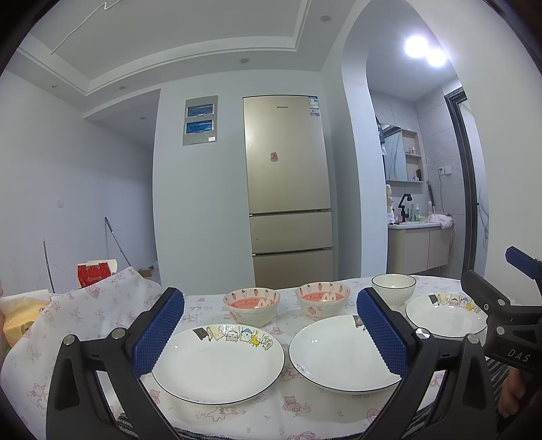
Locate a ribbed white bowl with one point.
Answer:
(393,288)

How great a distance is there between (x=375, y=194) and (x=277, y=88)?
136.3cm

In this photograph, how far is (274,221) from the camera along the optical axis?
1275 millimetres

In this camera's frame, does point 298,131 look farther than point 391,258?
No

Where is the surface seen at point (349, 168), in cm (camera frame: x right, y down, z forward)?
(60.8, -46.3, 148.5)

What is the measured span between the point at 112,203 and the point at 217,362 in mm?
3150

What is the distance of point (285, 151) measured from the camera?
4.088 feet

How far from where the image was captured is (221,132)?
5.571ft

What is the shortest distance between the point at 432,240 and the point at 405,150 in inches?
39.61

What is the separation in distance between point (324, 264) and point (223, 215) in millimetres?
945

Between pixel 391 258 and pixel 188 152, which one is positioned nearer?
pixel 391 258

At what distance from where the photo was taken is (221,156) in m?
1.716

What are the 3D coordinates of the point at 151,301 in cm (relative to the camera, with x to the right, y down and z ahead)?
(-30.7, 18.6, 44.8)

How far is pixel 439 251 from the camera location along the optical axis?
144.3 cm

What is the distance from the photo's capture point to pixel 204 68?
5.039 feet

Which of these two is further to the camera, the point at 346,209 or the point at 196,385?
the point at 346,209

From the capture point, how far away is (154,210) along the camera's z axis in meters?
1.716

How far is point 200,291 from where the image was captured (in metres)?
1.805
